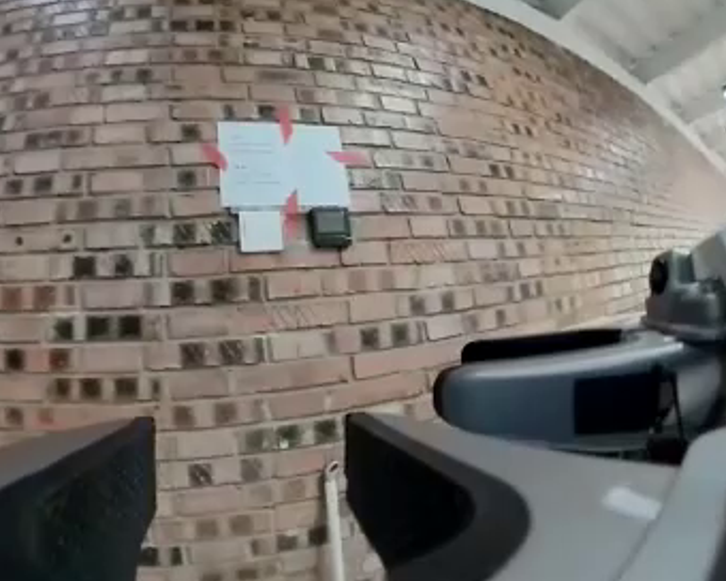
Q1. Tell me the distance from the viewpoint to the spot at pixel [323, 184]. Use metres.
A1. 0.711 m from the camera.

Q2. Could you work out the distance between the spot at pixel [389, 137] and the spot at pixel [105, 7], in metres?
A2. Roughly 0.885 m.

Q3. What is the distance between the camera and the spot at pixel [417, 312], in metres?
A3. It's about 0.786 m away.

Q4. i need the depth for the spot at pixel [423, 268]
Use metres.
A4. The spot at pixel [423, 268] sits about 0.809 m away.

